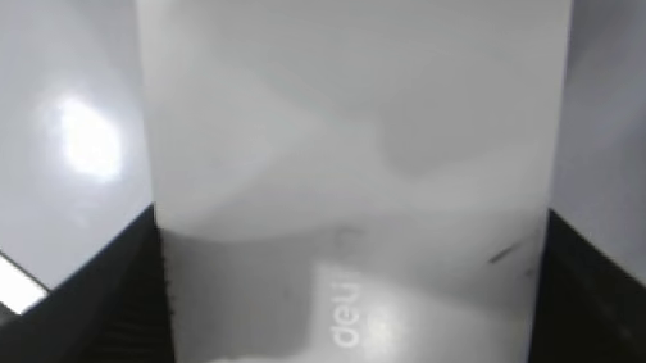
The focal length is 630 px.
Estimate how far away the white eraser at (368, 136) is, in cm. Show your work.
Actual span ≈ 6.0 cm
Opposite edges: (149, 136), (556, 136)
Span in the image = 556 - 149 = 407 px
Depth = focal length × actual span / span in the image = 630 × 6.0 / 407 = 9.3 cm
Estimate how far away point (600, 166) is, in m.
0.133
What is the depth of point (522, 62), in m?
0.088
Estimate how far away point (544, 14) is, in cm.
8.6
